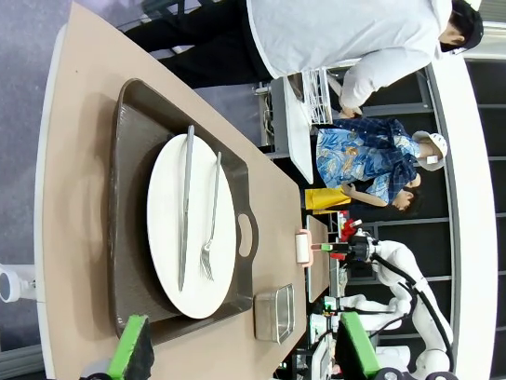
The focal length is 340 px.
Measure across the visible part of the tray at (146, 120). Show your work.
True size ≈ 28.6 cm
Edges: (183, 113), (183, 334)
Apparent size = 334 - 113 = 221 px
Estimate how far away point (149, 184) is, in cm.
39.6
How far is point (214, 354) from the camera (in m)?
0.532
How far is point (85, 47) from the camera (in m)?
0.291
